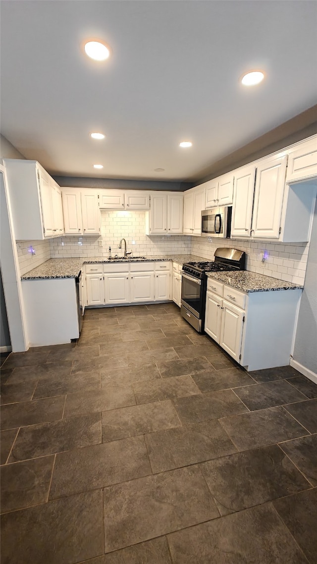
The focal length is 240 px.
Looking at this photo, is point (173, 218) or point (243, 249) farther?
point (173, 218)

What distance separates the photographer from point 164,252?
540 centimetres

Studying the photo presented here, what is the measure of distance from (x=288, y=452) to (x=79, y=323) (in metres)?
2.71

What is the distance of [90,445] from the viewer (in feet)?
5.80

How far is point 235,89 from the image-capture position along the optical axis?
1.78 meters

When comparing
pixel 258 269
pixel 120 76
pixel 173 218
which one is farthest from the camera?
pixel 173 218

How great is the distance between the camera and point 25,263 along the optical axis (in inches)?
129

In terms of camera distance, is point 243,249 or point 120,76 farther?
point 243,249

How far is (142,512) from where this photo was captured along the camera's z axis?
4.41 ft

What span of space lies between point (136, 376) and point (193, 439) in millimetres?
942

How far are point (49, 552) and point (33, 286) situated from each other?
2.53 metres

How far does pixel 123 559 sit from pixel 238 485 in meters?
0.75

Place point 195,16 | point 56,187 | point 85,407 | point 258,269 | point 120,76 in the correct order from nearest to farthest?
point 195,16 < point 120,76 < point 85,407 < point 258,269 < point 56,187

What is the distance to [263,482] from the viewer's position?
1.51m

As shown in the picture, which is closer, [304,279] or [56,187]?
[304,279]

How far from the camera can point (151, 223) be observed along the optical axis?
16.0 ft

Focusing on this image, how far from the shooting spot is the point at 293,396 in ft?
7.52

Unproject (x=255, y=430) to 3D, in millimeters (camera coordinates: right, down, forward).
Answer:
(757, 1160, 1903)

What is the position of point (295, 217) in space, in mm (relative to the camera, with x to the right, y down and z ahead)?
(1340, -625, 2373)

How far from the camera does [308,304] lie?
252 centimetres

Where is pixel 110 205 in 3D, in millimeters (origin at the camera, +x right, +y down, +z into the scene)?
(-909, -1455, 4629)

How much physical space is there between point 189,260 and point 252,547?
3752 mm

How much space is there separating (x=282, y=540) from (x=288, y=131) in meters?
3.23
